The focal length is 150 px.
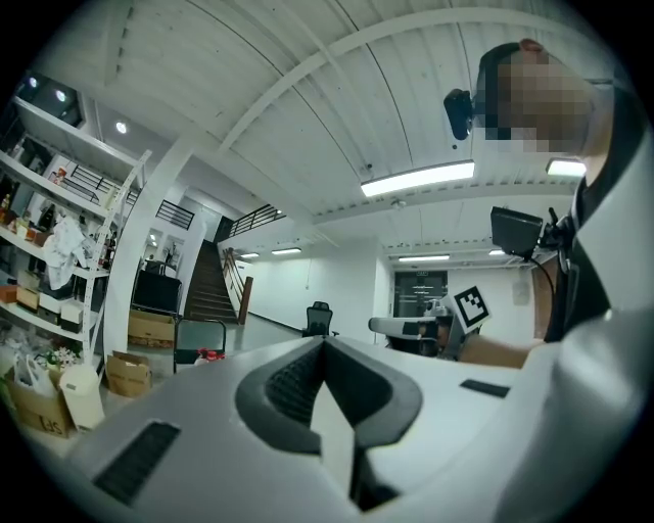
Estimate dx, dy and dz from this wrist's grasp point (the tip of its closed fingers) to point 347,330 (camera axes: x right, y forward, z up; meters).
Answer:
(0.470, 3.180, -1.530)

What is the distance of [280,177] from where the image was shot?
2.121 metres

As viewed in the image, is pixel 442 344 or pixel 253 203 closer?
pixel 442 344

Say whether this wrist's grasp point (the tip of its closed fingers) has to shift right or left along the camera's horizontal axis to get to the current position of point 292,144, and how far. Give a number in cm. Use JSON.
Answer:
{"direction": "left", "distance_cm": 41.3}

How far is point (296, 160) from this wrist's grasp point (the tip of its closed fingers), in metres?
2.220

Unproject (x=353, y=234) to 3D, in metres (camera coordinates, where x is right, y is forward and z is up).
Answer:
(0.639, 3.686, 0.642)

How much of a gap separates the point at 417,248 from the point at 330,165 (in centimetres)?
316.2

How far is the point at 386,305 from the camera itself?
4194mm

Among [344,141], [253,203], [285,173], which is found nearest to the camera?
[344,141]

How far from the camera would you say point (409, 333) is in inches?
8.29

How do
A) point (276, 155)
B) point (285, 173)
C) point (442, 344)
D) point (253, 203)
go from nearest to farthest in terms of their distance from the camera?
point (442, 344) → point (276, 155) → point (285, 173) → point (253, 203)

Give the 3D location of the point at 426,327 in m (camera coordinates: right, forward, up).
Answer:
(0.157, 0.206, -0.105)

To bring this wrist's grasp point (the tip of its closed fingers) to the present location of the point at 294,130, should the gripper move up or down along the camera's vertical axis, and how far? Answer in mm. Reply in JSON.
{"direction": "up", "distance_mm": 1488}

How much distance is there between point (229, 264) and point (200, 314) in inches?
101.74

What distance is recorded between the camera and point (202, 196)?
651.7cm

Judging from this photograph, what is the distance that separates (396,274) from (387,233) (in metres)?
2.775

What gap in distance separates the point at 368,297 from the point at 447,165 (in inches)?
110.27

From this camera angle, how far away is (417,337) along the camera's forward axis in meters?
0.205

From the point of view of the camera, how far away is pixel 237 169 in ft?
5.829

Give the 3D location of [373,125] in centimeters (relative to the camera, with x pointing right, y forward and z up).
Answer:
(46.9, 121.7, 136.6)

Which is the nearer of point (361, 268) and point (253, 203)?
point (361, 268)

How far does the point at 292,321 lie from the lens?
167.14 inches

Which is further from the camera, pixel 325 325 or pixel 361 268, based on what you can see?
pixel 361 268

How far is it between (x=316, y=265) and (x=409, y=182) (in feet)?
11.010

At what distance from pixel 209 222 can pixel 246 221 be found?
12.573 ft

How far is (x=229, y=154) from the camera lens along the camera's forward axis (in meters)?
1.610

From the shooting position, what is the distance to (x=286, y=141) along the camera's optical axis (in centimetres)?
152.4
